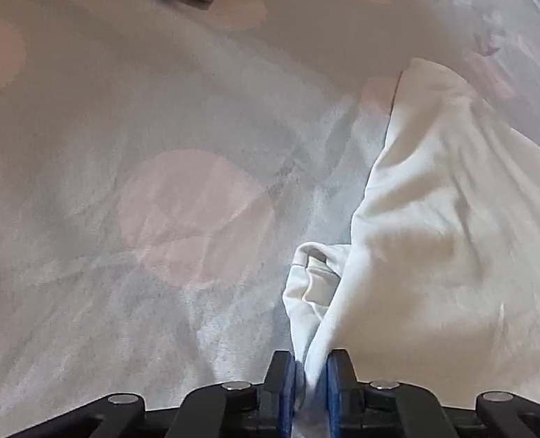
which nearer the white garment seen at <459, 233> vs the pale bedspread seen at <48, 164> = pale bedspread
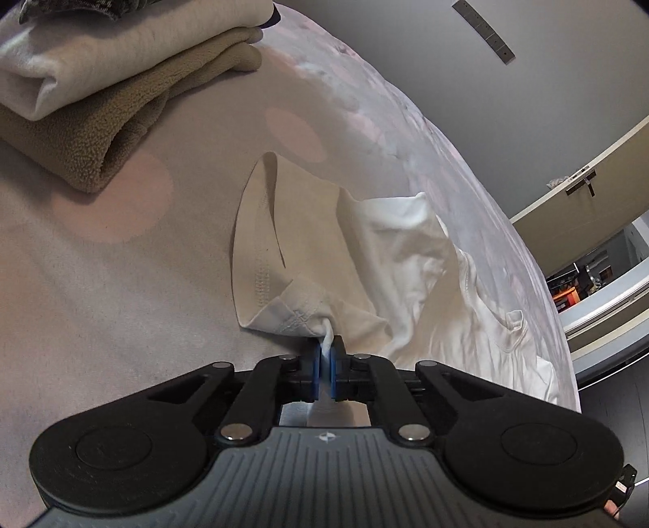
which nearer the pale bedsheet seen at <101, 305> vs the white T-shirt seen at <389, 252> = pale bedsheet
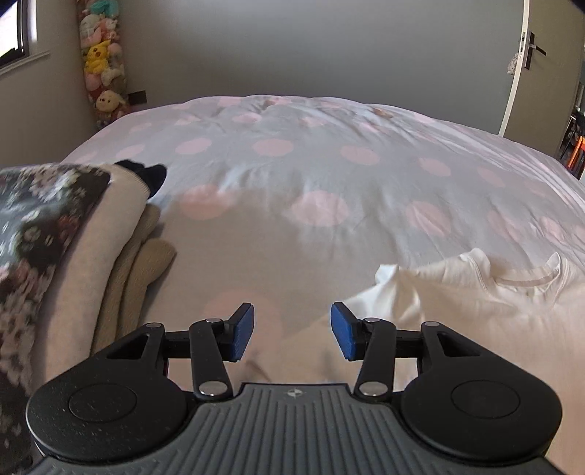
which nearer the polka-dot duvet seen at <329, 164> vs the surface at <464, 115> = polka-dot duvet seen at <329, 164>
